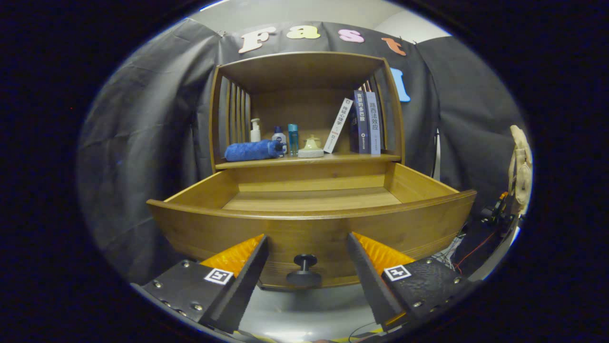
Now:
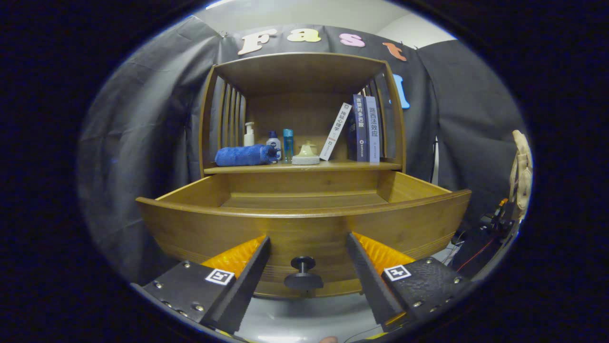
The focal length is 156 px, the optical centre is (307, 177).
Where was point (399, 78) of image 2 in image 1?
[399, 72]
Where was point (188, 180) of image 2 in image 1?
[197, 177]
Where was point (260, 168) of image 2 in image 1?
[267, 162]
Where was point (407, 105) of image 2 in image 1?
[407, 98]
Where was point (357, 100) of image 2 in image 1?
[358, 96]
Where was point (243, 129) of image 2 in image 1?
[249, 125]
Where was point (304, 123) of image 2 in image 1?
[308, 118]
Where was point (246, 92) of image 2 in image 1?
[250, 89]
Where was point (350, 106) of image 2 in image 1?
[351, 102]
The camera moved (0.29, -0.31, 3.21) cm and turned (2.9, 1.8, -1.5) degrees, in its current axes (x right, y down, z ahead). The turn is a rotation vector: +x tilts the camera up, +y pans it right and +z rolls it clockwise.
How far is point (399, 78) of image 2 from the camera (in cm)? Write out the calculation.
Same point in image 1: (399, 72)
Lens distortion: too large to triangulate
Depth by eye ≈ 68.3 cm
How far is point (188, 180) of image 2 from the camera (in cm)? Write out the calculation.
Same point in image 1: (197, 177)
Lens distortion: too large to triangulate
Depth by eye ≈ 64.0 cm
